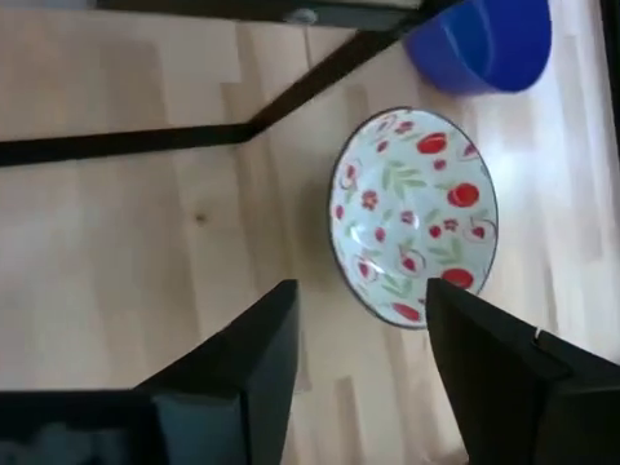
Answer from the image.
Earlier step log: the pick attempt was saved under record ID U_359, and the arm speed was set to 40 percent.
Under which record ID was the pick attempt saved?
The pick attempt was saved under record ID U_359.
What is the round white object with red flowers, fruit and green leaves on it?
It is a shallow bowl or plate with a printed pattern.
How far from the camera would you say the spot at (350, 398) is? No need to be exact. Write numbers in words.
Eleven inches.
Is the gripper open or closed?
It is open.
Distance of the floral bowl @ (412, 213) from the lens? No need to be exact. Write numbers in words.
Eleven inches.
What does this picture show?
A wrist-camera view shows dark gripper fingers over a light wooden surface with a patterned dish, a blue container and some dark bars.
